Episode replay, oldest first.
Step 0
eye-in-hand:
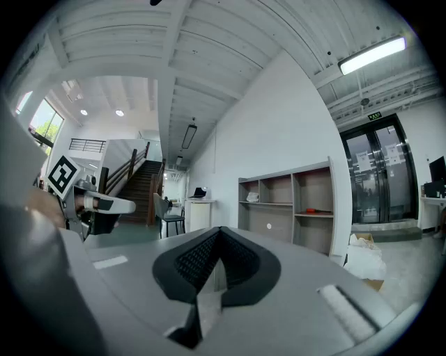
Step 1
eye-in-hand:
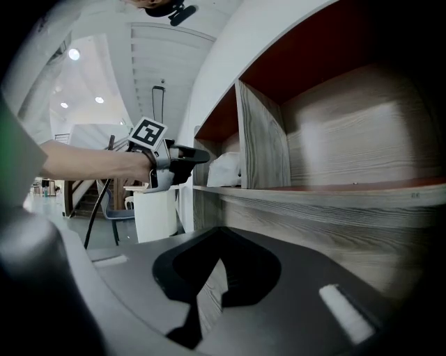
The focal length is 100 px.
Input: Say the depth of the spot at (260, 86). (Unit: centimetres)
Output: 14
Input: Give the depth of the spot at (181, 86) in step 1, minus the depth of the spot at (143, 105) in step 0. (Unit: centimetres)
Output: -138
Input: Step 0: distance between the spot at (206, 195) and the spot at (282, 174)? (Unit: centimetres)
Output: 166
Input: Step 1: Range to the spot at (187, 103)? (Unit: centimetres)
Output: 138
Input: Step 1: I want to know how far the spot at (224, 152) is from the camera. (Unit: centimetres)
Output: 39
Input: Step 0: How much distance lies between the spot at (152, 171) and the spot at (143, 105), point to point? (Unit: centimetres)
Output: 252
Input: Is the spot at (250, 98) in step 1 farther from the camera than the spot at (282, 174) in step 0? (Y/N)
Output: N
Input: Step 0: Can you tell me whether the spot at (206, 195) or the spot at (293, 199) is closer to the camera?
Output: spot at (293, 199)
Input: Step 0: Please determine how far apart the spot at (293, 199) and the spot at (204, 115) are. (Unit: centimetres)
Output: 187
